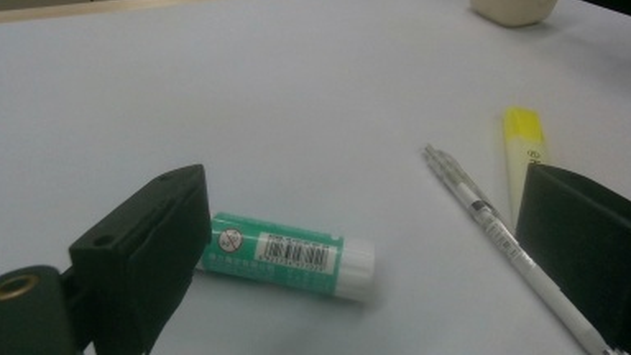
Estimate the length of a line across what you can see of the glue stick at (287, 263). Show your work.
True size ≈ 2.4 cm
Opposite edges: (283, 285), (294, 227)
Size in the image = √((294 − 283)² + (285 − 227)²) = 59 px
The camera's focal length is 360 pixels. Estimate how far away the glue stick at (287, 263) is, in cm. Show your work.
Depth = focal length × true size ÷ size in the image = 360 × 2.4 ÷ 59 = 14.6 cm
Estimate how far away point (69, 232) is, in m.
0.172
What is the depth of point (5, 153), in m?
0.207
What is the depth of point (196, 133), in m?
0.234
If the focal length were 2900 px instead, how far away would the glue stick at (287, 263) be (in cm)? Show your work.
Depth = focal length × true size ÷ size in the image = 2900 × 2.4 ÷ 59 = 118.0 cm
